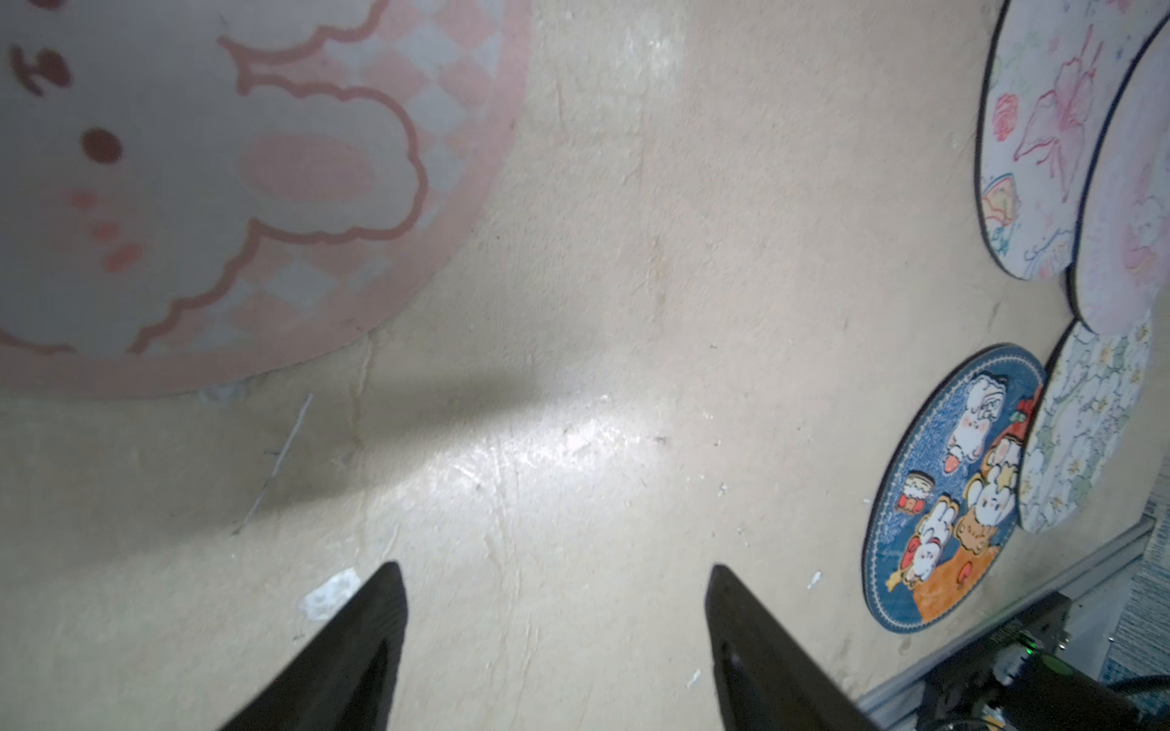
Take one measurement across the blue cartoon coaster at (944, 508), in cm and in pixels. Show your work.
True span ≈ 17.5 cm
Opposite edges: (900, 631), (1008, 345)
Apparent span = sqrt((1008 - 900)^2 + (631 - 345)^2) = 306 px
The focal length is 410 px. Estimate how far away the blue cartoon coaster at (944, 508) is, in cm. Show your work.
Depth = focal length * true span / apparent span = 410 * 17.5 / 306 = 23.4 cm
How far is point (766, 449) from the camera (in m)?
0.17
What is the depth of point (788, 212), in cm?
15.1
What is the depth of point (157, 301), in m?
0.09
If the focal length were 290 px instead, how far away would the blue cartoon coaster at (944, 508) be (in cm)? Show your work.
Depth = focal length * true span / apparent span = 290 * 17.5 / 306 = 16.6 cm
